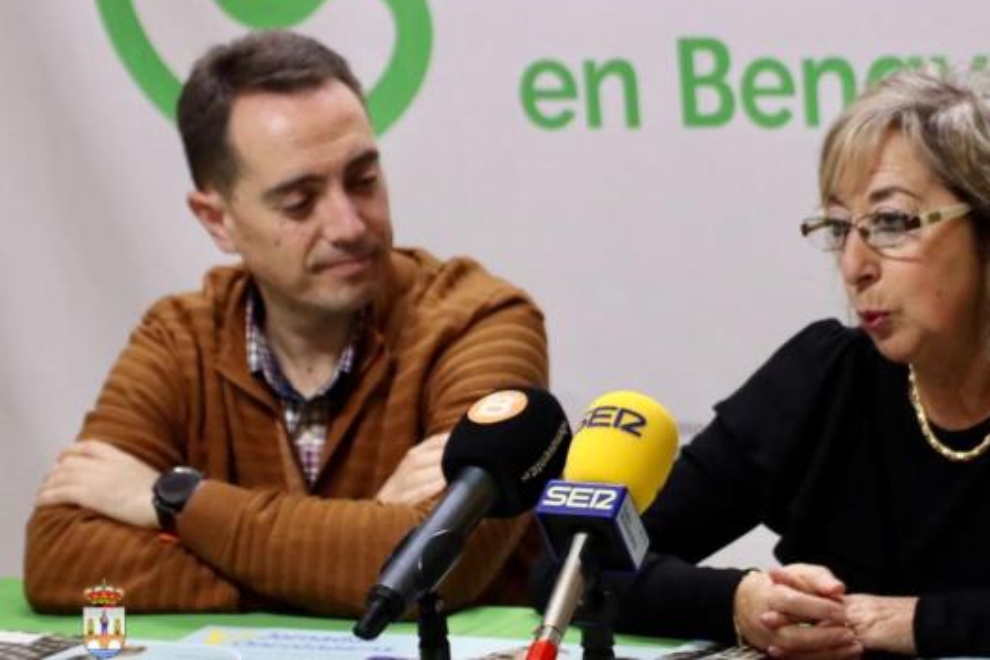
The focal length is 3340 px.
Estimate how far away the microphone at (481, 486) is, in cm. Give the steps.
Edge pixels: (554, 396), (355, 635)
True size across the line of sight ≈ 32.6 cm
Apparent size = √((554 − 355)² + (635 − 396)²) = 311 px
Distance from the camera = focal length × true size ÷ apparent size = 3340 × 32.6 ÷ 311 = 350.1 cm
